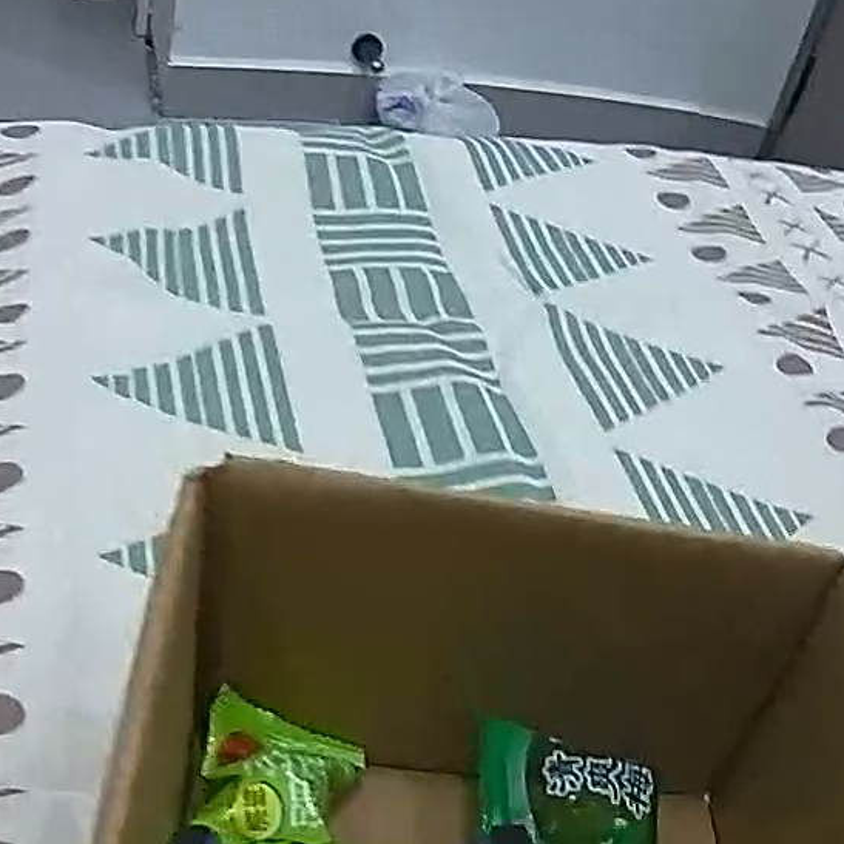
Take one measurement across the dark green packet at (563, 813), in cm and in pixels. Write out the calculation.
Physical size ≈ 4.5 cm
Edges: (477, 813), (656, 813)
Apparent size = 656 − 477 = 179 px
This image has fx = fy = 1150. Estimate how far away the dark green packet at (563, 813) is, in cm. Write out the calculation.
Distance from the camera = focal length × physical size / apparent size = 1150 × 4.5 / 179 = 28.9 cm
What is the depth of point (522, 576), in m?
0.26
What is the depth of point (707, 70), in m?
1.55
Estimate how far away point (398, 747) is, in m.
0.30
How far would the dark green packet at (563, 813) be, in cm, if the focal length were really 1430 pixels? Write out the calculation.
Distance from the camera = focal length × physical size / apparent size = 1430 × 4.5 / 179 = 35.9 cm
